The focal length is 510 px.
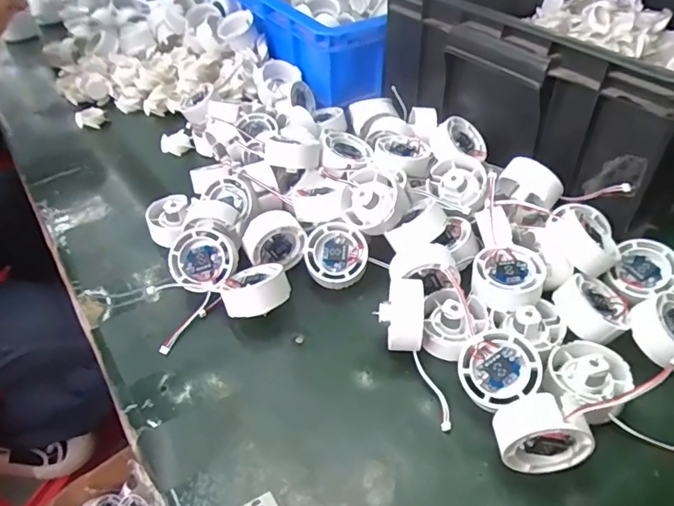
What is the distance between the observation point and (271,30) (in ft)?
2.289

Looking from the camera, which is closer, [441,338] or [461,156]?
[441,338]

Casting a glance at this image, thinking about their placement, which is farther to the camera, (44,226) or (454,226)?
(44,226)

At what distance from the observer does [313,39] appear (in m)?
0.600

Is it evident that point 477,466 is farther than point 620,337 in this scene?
No

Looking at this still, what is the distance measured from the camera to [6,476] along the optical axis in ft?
2.929

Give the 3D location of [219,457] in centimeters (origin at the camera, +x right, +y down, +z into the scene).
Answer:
(-7.8, 13.7, 34.0)

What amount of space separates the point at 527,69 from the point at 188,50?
0.521 metres

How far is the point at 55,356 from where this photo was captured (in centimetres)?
75.6

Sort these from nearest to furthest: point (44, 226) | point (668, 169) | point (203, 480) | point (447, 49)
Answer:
point (203, 480), point (668, 169), point (447, 49), point (44, 226)

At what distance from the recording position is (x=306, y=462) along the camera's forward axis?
0.335 metres

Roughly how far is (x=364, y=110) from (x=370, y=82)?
0.044 m

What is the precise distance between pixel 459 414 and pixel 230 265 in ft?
0.729

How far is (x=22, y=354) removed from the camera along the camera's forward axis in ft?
2.364

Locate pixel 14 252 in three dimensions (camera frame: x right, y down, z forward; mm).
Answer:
(-607, -1, 956)

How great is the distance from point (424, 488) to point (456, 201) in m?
0.255

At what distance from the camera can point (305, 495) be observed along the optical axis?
1.048 ft

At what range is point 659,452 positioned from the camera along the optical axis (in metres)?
0.327

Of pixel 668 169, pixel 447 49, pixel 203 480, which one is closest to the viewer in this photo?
pixel 203 480

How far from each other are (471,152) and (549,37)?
0.122 m

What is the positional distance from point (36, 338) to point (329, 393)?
1.841ft

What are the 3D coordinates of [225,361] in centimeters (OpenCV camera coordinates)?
(-8.8, 8.6, 40.3)

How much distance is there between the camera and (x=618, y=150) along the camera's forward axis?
433 millimetres
